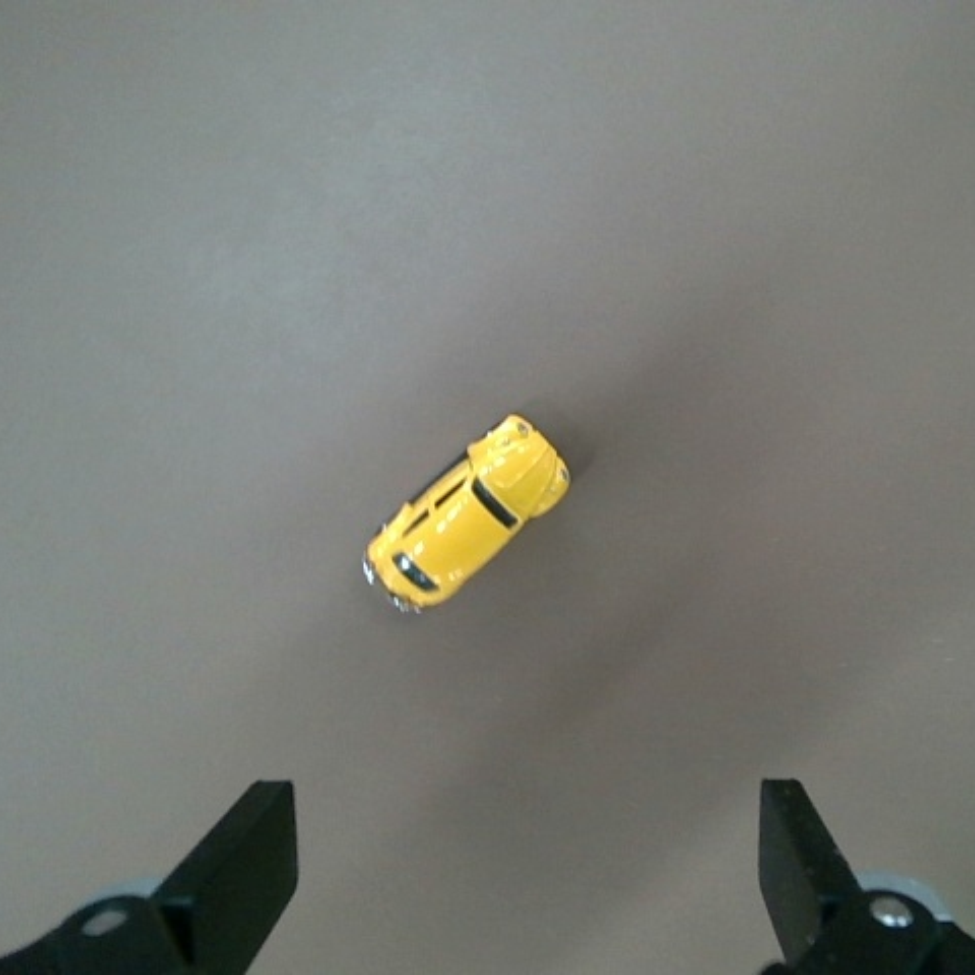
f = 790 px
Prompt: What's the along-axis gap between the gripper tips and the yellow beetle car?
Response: 217 mm

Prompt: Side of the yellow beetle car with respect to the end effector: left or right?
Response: Left

